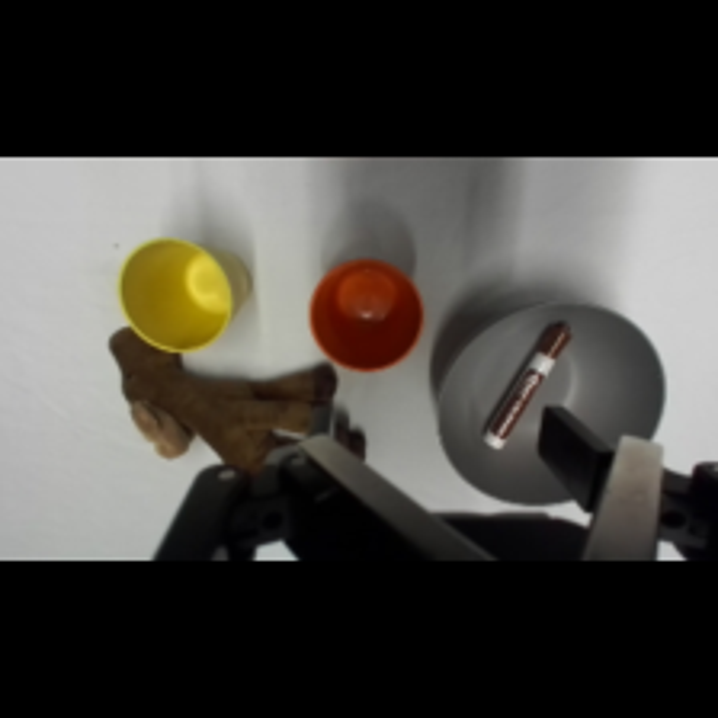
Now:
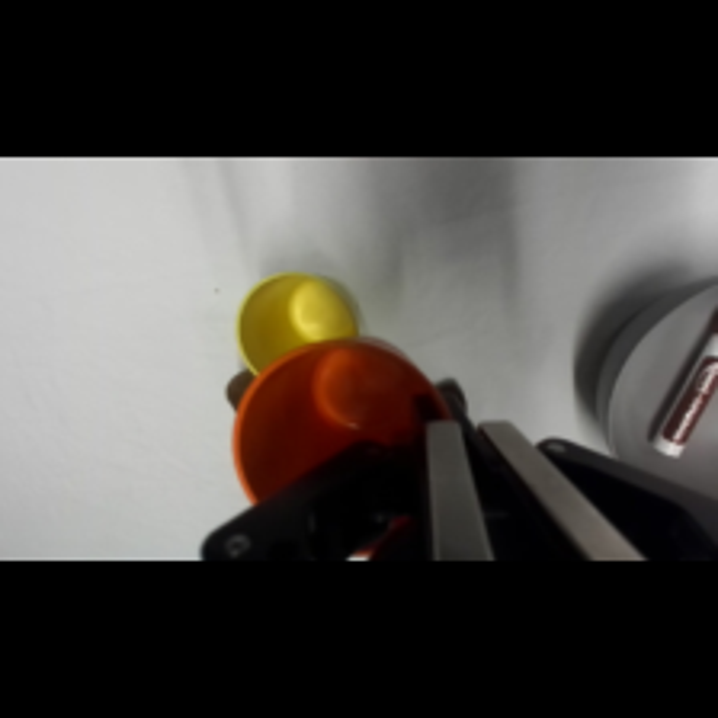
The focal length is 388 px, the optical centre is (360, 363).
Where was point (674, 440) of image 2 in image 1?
[499, 435]
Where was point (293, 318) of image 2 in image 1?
[188, 286]
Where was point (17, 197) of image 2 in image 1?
out of view
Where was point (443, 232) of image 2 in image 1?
[333, 230]
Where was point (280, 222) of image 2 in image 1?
[184, 193]
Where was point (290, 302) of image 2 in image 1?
[185, 270]
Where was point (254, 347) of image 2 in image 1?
[138, 306]
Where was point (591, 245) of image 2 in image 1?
[453, 263]
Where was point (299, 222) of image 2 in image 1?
[203, 197]
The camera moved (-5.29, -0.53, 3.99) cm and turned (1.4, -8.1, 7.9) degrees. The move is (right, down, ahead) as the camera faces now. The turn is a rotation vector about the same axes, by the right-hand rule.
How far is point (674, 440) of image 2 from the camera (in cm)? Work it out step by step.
Match in image 1: (499, 435)
Lens distortion: small
With the camera's turn undone = (499, 435) rotated by (-1.4, 8.1, -7.9) degrees = (575, 425)
Parallax in x = 575 - 674 = -99 px
Pixels from centre = 575 - 360 = 215 px
Depth = (focal length * move right - pixels from centre * move ahead) / parallax = (388 * (-5.29) - 215 * 3.99) / (-99) = (-2052.52 - 857.85) / (-99) = -2910.37 / (-99) = 29.4 cm
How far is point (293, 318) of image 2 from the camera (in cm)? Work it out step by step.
Match in image 1: (188, 286)
Lens distortion: small
With the camera's turn undone = (188, 286) rotated by (-1.4, 8.1, -7.9) degrees = (243, 319)
Parallax in x = 243 - 293 = -50 px
Pixels from centre = 243 - 360 = -117 px
Depth = (focal length * move right - pixels from centre * move ahead) / parallax = (388 * (-5.29) - (-117) * 3.99) / (-50) = (-2052.52 - (-466.83)) / (-50) = -1585.69 / (-50) = 31.7 cm
